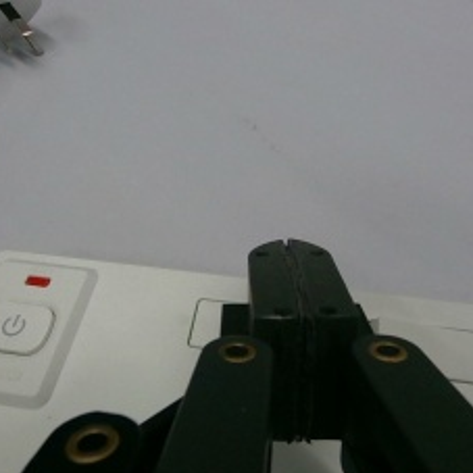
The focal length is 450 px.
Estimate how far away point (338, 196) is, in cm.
17.3
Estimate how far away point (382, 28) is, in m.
0.249
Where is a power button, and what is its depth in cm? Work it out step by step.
Pixel: (15, 324)
Opposite edges: (11, 354), (18, 302)
Size in the image = sqrt((18 - 11)**2 + (354 - 302)**2) = 52 px
Real size ~ 1.4 cm
Depth = focal length * real size / size in the image = 450 * 1.4 / 52 = 12.1 cm
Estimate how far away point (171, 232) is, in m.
0.163
